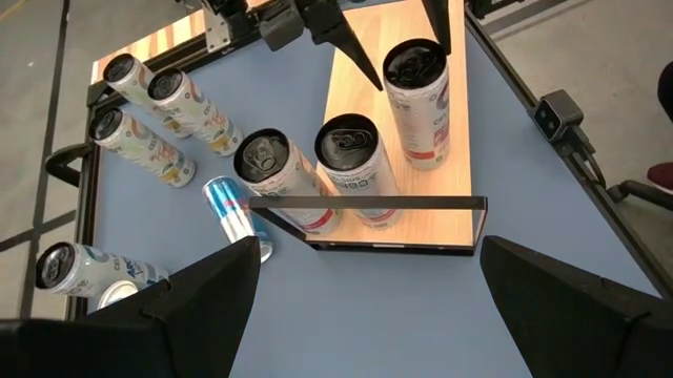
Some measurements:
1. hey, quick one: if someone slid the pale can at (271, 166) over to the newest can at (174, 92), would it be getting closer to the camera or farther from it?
Farther
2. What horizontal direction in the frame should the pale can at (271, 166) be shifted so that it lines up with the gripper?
Right
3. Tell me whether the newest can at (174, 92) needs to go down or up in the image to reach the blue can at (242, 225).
Down
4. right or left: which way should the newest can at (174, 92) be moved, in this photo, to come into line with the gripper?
Right
